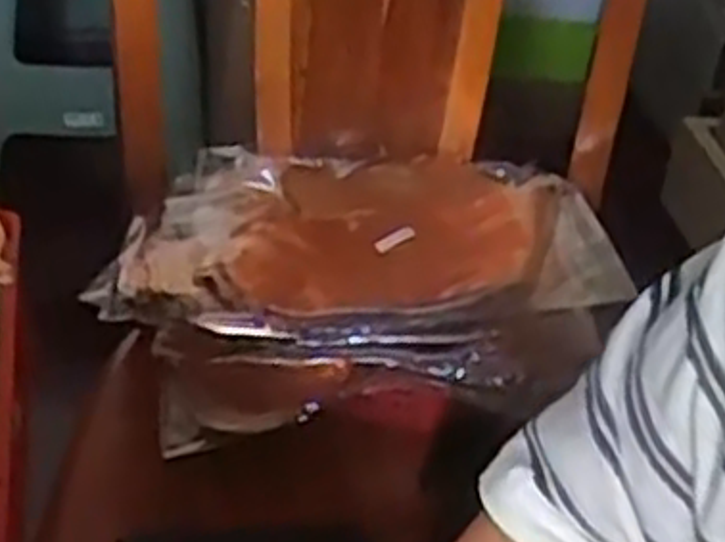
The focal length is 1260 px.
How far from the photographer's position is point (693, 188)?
1961 mm

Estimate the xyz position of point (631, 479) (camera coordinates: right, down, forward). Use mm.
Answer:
(78, 60, 362)

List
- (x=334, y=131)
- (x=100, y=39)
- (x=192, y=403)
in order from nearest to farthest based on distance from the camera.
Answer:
1. (x=192, y=403)
2. (x=334, y=131)
3. (x=100, y=39)

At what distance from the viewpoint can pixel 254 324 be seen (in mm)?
840

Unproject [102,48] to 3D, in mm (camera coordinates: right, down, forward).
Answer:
(-498, -426, 2415)

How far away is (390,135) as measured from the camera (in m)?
1.132

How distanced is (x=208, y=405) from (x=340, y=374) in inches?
3.60

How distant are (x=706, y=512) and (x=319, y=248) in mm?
637

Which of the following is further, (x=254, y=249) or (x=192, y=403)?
(x=254, y=249)

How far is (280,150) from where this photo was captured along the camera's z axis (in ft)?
3.465

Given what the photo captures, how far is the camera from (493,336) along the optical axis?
2.802 feet

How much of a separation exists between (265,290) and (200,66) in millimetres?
1303

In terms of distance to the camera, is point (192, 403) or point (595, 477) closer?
point (595, 477)

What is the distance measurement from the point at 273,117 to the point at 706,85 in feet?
5.105

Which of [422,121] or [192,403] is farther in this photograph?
[422,121]

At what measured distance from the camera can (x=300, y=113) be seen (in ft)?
3.470

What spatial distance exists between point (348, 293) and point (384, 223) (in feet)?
0.364

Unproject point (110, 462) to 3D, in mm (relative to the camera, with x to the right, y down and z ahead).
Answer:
(-174, 132, 865)

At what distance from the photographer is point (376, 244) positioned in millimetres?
951

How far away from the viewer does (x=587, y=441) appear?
376 millimetres

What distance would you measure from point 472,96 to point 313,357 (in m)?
0.327

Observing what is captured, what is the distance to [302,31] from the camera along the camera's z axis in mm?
1025

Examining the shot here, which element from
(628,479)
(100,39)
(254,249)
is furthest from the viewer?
(100,39)
